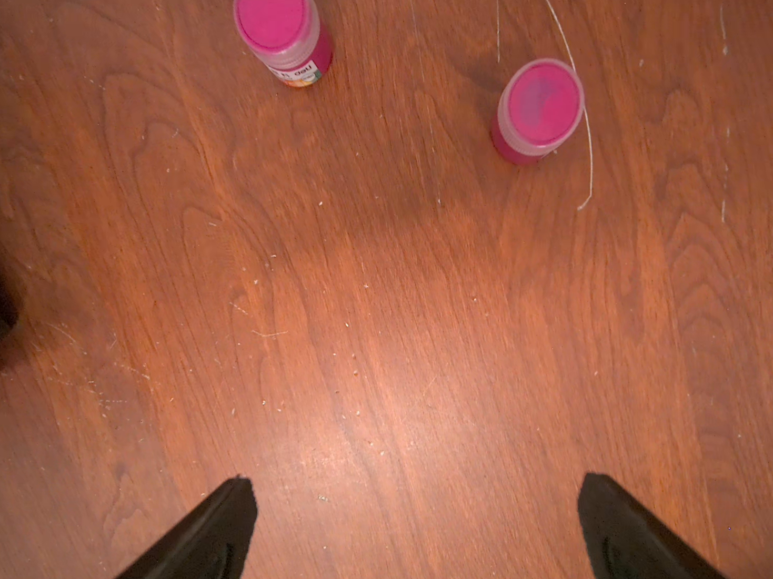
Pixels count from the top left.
Prompt: Give the lateral move that would center the gripper on the labelled magenta can at pixel [283, 32].
Response: Left 6.1 centimetres

Prompt: How much further along its pointing direction must the tool tip go to reach the level of the labelled magenta can at pixel [283, 32]?
Response: 11.7 centimetres

Prompt: In the camera on the hand, the labelled magenta can at pixel [283, 32] is how much up or down from the gripper center line?
Response: Up 11.5 centimetres

